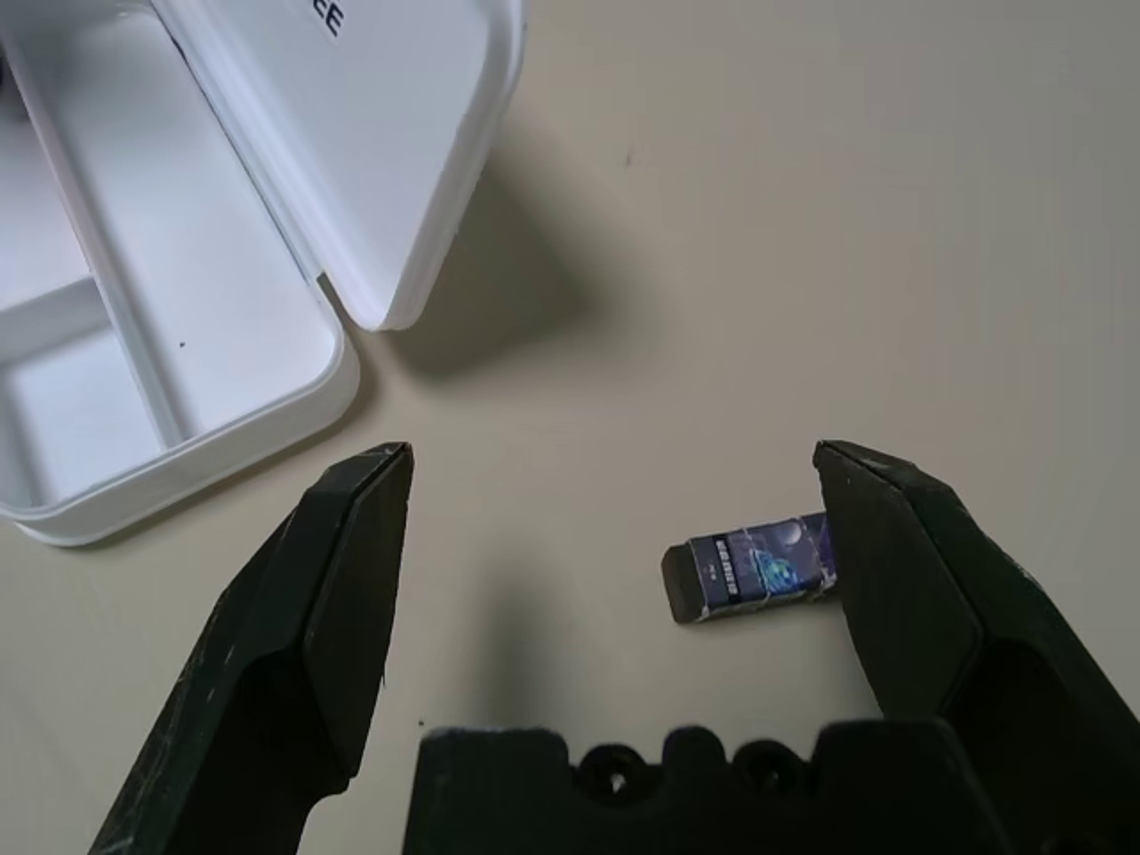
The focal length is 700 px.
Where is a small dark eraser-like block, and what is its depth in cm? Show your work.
Pixel: (754, 569)
Edges: (741, 530), (757, 610)
Size in pixels = sqrt((757 - 741)^2 + (610 - 530)^2) = 82 px
True size ≈ 1.7 cm
Depth = focal length * true size / size in pixels = 700 * 1.7 / 82 = 14.5 cm
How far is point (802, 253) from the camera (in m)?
0.20
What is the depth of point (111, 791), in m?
0.14
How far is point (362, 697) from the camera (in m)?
0.10
